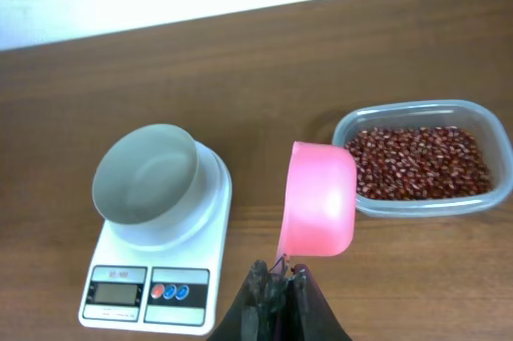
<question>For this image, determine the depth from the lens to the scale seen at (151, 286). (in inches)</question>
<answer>Roughly 13.6 in.</answer>
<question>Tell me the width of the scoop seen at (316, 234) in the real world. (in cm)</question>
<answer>I'd estimate 2.3 cm.</answer>
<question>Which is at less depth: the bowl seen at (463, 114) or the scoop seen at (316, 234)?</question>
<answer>That's the scoop.</answer>
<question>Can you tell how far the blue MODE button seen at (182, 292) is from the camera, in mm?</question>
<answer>I'd estimate 337 mm.</answer>
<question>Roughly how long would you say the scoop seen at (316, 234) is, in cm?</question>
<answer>3.8 cm, roughly.</answer>
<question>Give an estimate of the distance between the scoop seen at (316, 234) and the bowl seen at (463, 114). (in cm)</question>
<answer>approx 29.2 cm</answer>
